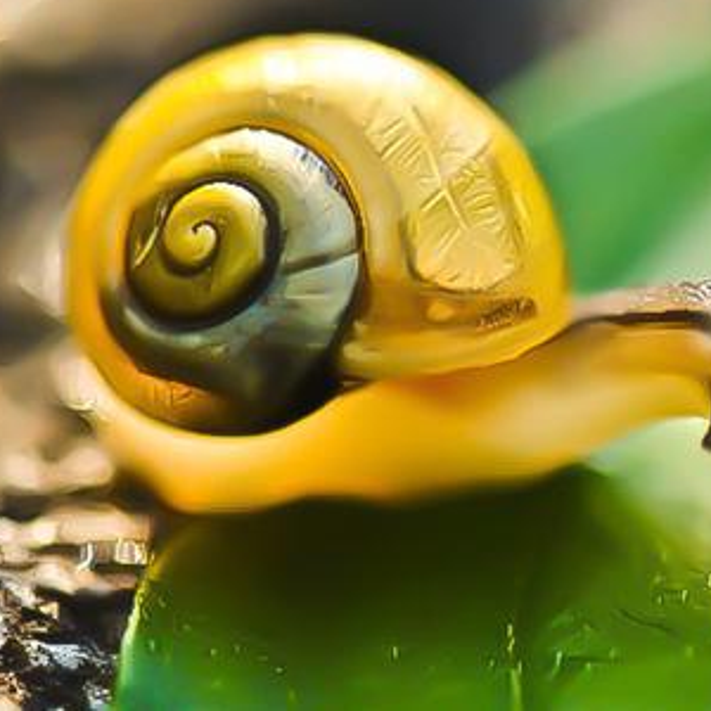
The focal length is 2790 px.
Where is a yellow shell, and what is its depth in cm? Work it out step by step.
Position in the image: (394, 188)
Edges: (77, 202), (555, 226)
Span in pixels = sqrt((555 - 77)**2 + (226 - 202)**2) = 479 px
Physical span ~ 1.9 cm
Depth = focal length * physical span / span in pixels = 2790 * 1.9 / 479 = 11.1 cm
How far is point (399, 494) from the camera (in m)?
0.11
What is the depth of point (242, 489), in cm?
11.6
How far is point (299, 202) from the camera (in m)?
0.11
